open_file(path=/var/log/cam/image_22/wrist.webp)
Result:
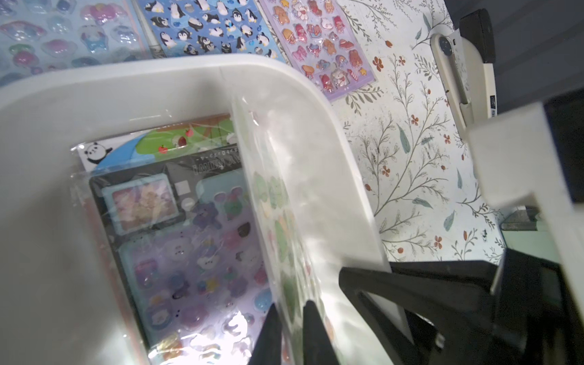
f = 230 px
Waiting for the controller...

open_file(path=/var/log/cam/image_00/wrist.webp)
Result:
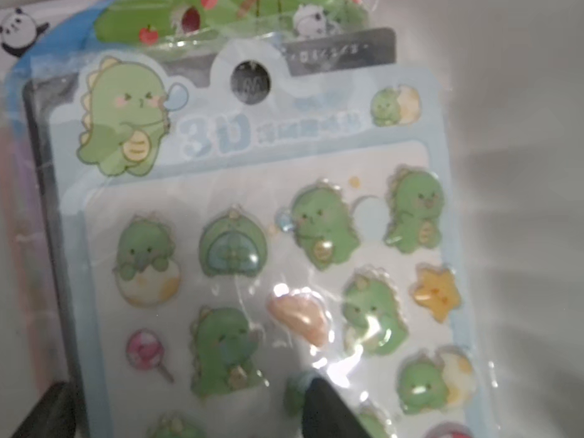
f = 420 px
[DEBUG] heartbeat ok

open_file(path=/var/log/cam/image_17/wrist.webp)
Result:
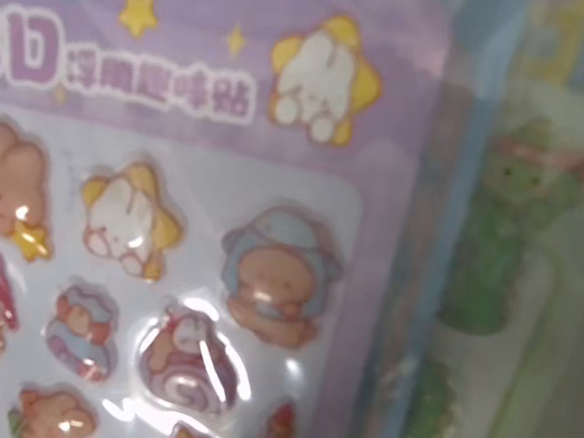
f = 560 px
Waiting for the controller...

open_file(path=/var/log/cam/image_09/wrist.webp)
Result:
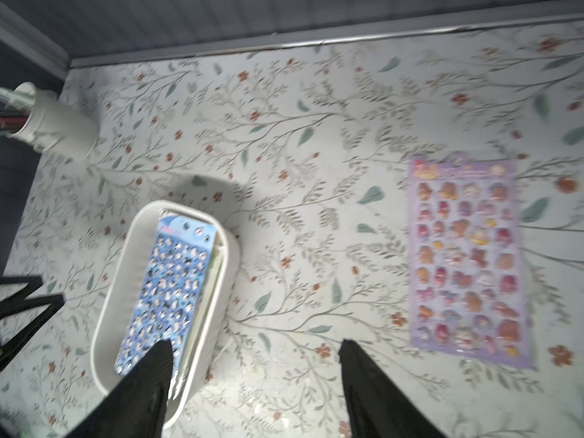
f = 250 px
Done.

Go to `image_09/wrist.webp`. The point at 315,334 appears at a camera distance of 30.8cm.
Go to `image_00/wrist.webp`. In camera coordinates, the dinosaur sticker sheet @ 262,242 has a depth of 8.9cm.
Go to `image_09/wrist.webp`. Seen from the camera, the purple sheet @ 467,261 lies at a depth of 28.9cm.
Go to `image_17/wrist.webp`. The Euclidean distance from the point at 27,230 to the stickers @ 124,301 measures 1.9cm.
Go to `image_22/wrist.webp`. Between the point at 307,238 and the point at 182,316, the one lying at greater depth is the point at 307,238.
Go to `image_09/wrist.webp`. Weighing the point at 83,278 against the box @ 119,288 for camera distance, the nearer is the box @ 119,288.
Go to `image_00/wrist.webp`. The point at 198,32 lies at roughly 8.6cm from the camera.
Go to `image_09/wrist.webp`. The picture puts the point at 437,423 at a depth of 27.0cm.
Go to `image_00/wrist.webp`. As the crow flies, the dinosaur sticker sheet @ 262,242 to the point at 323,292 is 1.6cm.
